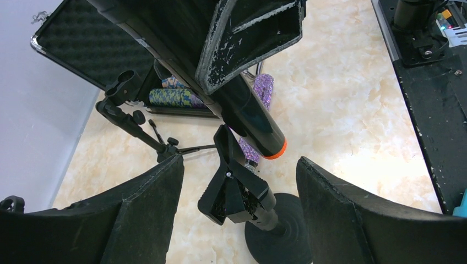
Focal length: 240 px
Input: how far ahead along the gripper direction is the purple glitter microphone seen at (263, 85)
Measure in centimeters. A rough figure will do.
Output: 27 centimeters.
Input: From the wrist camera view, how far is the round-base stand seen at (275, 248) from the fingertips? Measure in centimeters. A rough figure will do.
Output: 24 centimeters.
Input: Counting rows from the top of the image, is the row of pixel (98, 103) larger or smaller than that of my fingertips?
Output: Smaller.
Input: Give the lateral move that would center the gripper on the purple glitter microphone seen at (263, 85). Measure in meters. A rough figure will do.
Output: Right: 0.05 meters.
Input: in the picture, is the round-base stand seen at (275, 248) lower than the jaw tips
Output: Yes.
